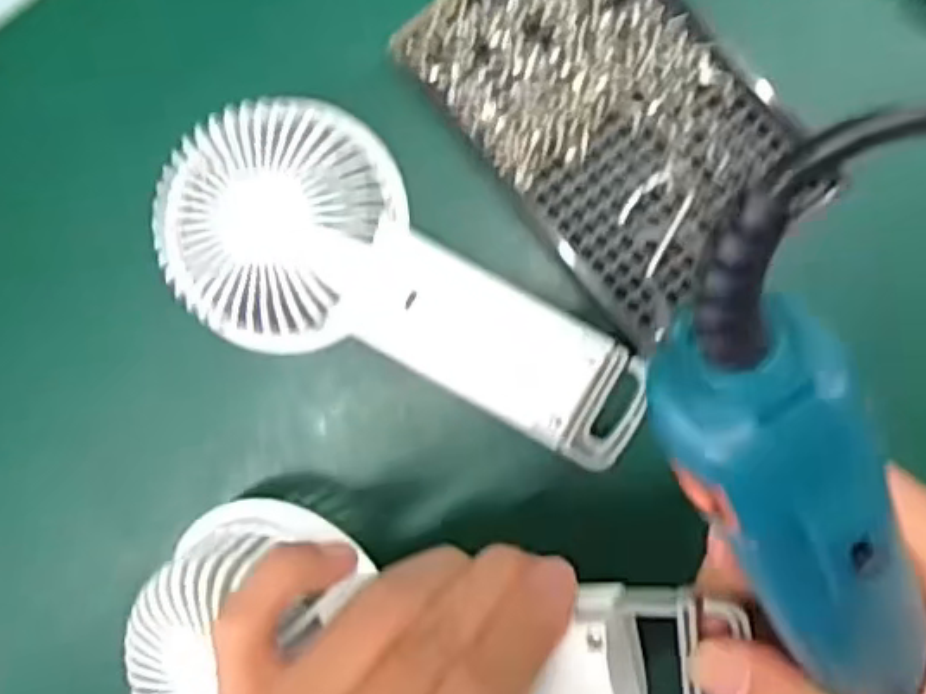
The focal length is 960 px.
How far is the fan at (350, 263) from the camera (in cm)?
32.4
